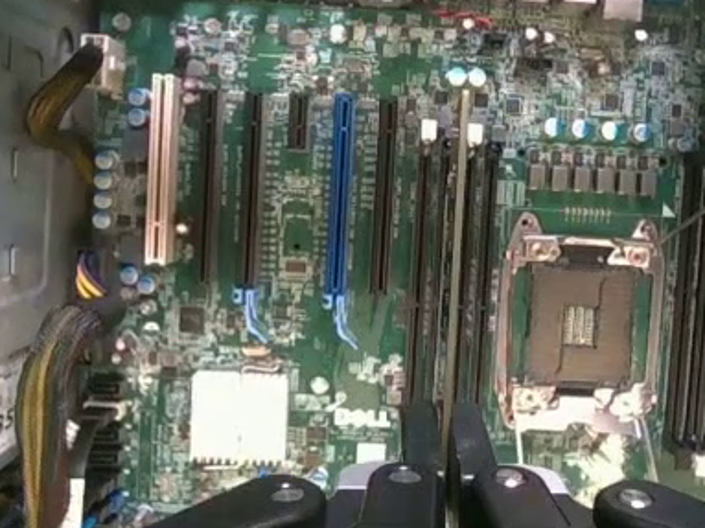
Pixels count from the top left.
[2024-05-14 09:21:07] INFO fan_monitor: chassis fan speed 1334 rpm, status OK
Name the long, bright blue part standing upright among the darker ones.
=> An expansion card slot
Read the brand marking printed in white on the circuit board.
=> DELL
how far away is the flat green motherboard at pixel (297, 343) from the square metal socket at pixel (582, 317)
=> 13.4 cm
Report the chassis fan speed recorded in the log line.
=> 1334 rpm
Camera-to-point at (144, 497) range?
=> 34.9 cm
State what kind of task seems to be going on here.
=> Computer assembly or repair
